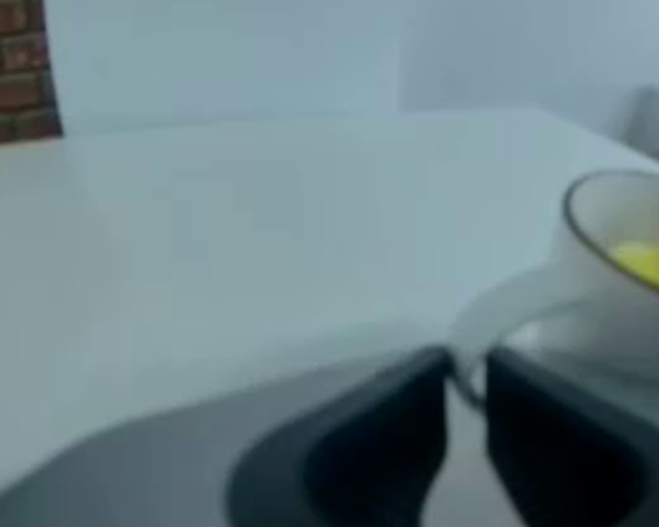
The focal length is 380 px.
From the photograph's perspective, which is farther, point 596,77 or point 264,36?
point 596,77

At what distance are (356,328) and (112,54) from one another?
15.02 inches

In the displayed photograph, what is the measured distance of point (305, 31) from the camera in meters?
0.378

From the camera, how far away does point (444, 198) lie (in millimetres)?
288

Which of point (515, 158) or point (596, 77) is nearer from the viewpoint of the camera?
point (515, 158)

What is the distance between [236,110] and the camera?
422 millimetres

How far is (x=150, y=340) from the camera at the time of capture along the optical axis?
0.663 ft

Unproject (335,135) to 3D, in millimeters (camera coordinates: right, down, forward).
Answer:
(2, -132, 392)

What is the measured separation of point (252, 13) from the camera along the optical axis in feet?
1.180

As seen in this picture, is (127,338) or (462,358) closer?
(462,358)

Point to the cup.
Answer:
[617, 277]

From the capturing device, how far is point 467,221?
26.3cm

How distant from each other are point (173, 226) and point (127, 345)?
99 millimetres

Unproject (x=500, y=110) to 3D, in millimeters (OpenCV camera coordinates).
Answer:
(229, -207, 456)

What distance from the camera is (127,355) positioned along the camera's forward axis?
0.195 metres

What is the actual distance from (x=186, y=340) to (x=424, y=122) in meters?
0.344

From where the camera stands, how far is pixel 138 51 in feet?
1.205

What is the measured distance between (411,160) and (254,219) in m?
0.155
